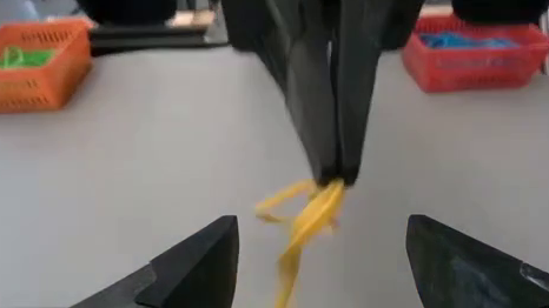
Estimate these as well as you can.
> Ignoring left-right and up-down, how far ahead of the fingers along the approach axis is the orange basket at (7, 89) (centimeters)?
31.3 centimeters
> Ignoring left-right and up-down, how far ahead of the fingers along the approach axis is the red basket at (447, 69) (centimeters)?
33.5 centimeters
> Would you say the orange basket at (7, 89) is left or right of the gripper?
left
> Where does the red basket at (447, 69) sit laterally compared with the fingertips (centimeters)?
right 16.5 centimeters
